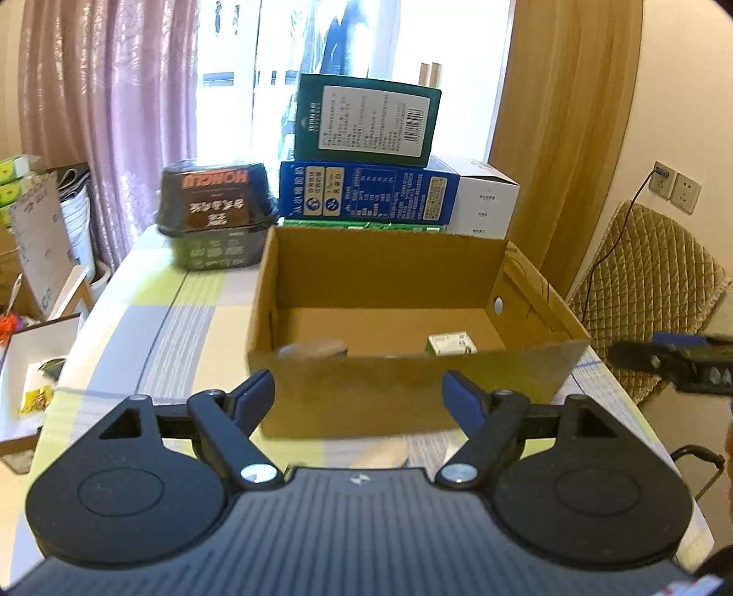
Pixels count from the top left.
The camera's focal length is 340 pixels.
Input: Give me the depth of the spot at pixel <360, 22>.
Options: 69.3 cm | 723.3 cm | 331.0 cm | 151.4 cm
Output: 151.4 cm
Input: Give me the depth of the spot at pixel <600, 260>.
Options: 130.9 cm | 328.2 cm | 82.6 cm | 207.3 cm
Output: 82.6 cm
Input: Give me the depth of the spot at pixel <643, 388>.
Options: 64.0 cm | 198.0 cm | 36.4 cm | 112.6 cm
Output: 64.0 cm
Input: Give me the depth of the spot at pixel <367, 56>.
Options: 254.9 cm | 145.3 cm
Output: 145.3 cm
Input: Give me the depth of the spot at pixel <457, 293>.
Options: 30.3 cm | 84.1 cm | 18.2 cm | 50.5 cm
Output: 50.5 cm
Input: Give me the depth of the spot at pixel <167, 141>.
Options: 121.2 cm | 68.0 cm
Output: 121.2 cm
